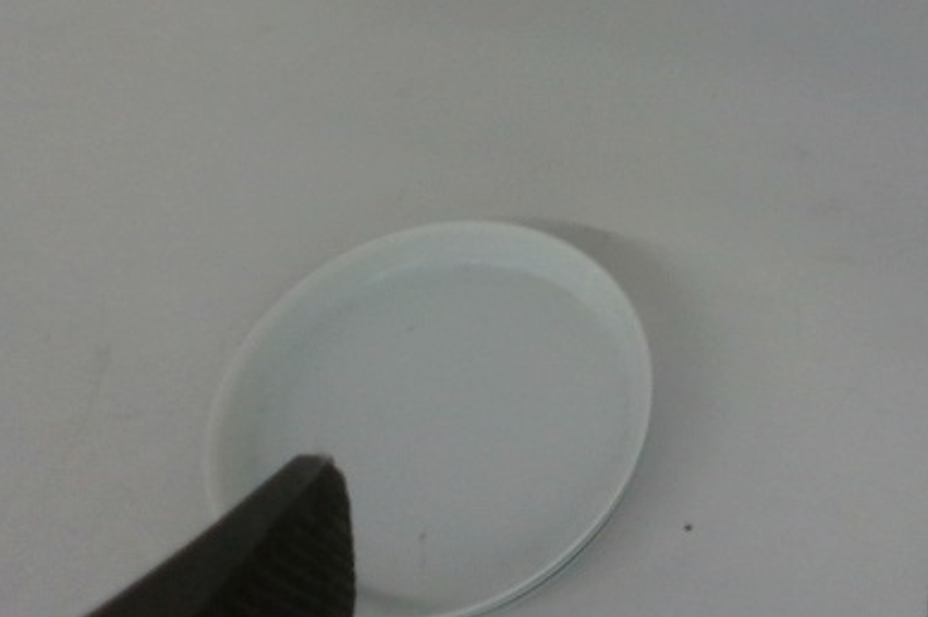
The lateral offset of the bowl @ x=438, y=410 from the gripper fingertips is 7.3 cm left.
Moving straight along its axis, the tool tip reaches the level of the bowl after 32.3 cm.
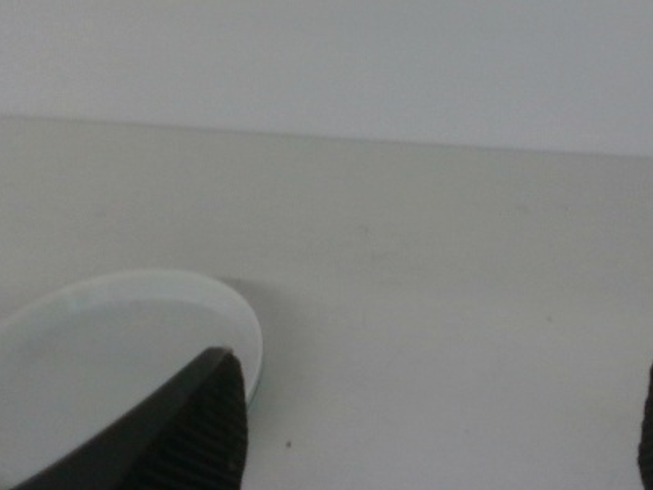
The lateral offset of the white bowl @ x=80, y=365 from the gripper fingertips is 21.4 cm left.
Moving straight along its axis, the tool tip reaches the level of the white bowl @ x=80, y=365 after 30.4 cm.
